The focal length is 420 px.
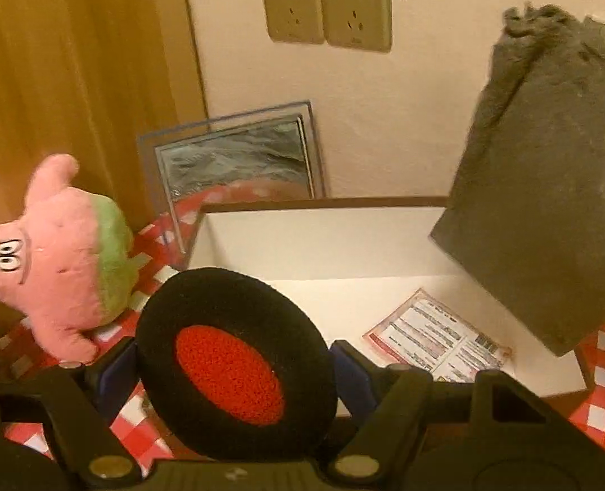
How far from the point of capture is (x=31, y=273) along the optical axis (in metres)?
0.356

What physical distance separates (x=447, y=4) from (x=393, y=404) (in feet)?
1.357

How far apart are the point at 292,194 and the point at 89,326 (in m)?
0.292

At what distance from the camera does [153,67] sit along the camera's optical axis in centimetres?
51.5

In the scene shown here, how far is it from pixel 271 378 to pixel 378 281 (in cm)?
37.2

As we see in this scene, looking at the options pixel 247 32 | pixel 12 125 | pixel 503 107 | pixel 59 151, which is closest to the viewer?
pixel 503 107

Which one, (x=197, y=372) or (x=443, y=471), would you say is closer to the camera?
(x=443, y=471)

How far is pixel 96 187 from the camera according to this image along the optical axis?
19.75 inches

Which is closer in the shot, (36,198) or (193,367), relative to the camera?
(193,367)

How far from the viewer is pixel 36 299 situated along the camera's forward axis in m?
0.362

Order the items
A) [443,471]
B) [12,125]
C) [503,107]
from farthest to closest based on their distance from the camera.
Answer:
[12,125] → [503,107] → [443,471]

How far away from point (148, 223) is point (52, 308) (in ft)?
0.822

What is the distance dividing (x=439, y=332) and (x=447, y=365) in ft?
0.146

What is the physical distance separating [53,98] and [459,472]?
509mm

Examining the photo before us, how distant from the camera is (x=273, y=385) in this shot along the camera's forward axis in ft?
0.448

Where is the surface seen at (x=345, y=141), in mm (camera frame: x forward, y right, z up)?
(538, 58, 135)

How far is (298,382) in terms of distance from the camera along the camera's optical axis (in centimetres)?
13.7

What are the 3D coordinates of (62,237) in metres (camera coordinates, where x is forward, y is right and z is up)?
(0.372, -0.238, 0.009)

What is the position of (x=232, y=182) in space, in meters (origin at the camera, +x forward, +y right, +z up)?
(0.501, -0.084, 0.076)

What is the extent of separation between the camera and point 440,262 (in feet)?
1.578

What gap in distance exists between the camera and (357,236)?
0.459 metres

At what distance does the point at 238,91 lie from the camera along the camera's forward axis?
0.584m

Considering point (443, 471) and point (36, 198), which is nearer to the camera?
point (443, 471)
